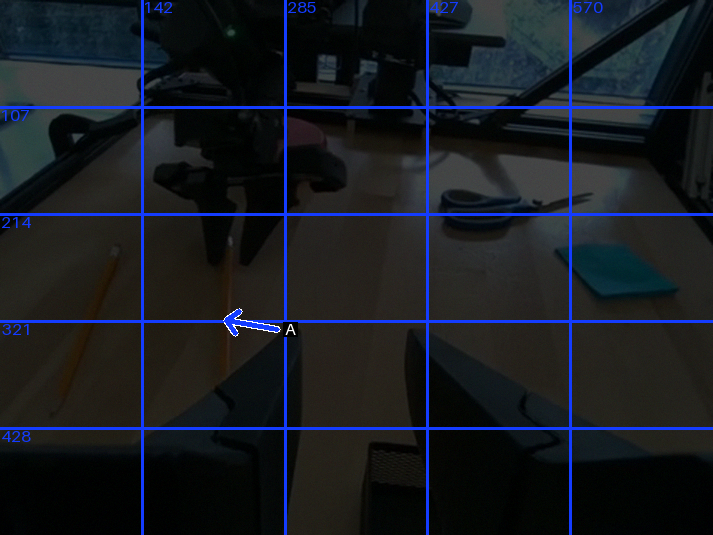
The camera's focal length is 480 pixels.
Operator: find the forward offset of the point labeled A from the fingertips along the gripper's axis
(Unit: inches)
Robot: 10.5 inches
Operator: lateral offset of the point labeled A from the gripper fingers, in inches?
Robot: left 2.9 inches
